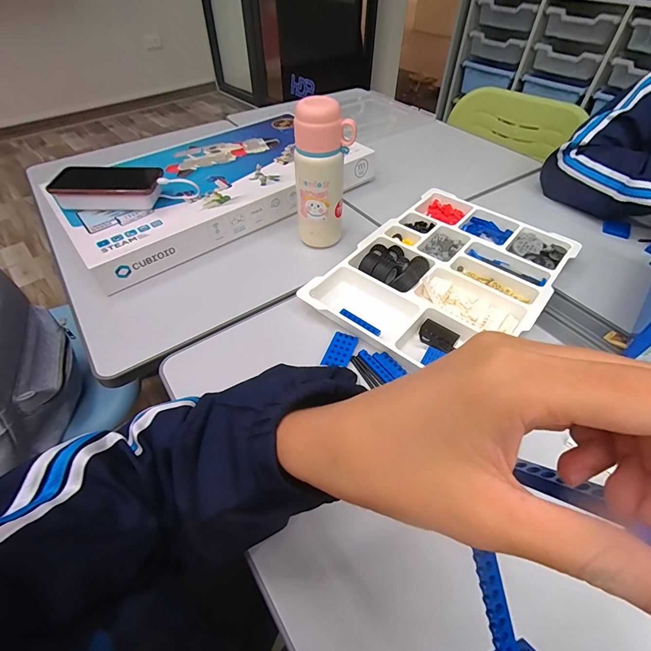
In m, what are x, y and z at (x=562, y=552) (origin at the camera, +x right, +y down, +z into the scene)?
(0.067, 0.064, 0.100)

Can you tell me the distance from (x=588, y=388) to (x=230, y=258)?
568 mm

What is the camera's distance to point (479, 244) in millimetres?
569

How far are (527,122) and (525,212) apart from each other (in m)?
0.52

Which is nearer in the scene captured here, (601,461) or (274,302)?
(601,461)

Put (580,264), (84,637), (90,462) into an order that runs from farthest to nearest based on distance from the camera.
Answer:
(580,264) → (90,462) → (84,637)

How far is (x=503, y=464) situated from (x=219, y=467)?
151mm

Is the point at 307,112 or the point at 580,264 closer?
the point at 307,112

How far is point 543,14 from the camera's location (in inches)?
65.57

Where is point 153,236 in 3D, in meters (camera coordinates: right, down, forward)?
(-0.250, -0.130, 0.516)

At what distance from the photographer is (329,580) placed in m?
0.31

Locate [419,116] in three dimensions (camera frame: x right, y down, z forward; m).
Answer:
(0.269, -0.598, 1.016)

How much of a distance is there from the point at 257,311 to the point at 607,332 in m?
0.48

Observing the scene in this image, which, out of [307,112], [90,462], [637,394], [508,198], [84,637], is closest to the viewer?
[637,394]

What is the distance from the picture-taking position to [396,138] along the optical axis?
0.96 meters

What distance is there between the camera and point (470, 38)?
1926 mm

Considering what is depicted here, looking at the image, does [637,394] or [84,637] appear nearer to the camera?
[637,394]

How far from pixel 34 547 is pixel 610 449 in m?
0.29

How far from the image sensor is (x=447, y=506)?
0.354ft

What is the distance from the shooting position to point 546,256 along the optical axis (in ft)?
1.84

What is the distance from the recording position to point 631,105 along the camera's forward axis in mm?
632

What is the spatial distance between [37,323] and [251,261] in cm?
40.0

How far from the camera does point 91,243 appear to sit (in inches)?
19.66
